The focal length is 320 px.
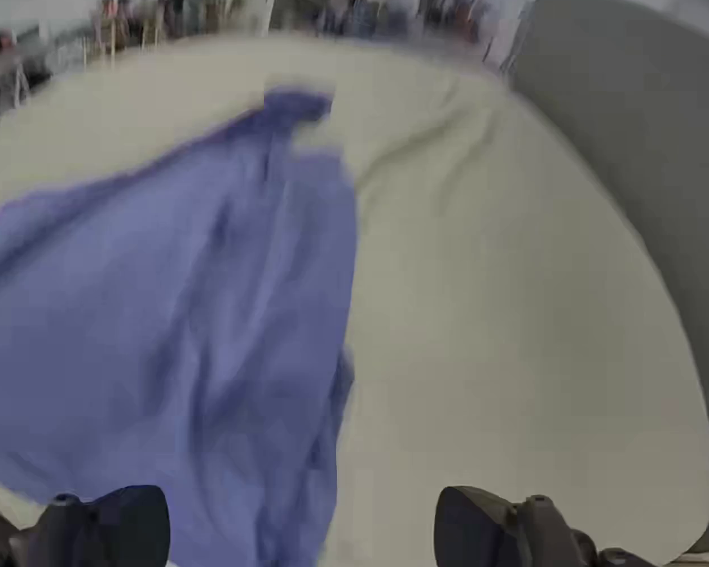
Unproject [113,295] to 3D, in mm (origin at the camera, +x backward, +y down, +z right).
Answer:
(-246, 3, -227)

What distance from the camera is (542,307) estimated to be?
0.333 meters

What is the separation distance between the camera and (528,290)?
0.343 m

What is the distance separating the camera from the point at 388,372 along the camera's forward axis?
250 millimetres

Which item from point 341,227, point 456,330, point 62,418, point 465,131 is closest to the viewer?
point 62,418

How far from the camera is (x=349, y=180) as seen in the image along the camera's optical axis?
40.4 centimetres

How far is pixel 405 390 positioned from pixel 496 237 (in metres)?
0.248

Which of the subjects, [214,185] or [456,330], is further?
[214,185]

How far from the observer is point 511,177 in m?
0.524

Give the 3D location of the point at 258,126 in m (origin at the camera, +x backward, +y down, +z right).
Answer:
(-0.463, -0.256, -0.140)

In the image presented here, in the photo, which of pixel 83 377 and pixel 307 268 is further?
pixel 307 268

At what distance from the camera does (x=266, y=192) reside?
0.361 m

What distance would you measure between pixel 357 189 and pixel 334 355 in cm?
22.4

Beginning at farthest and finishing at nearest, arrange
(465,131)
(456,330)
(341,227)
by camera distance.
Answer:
(465,131), (341,227), (456,330)

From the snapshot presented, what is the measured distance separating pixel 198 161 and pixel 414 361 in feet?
1.196

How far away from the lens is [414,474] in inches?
8.21

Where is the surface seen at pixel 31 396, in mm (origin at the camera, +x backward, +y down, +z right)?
(-164, 84, -276)

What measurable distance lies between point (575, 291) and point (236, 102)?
2.141 ft

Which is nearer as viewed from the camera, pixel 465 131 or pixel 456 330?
pixel 456 330

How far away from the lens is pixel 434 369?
258mm

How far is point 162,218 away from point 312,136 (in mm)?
270

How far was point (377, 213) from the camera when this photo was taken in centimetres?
36.9

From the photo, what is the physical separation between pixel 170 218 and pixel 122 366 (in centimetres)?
18.0
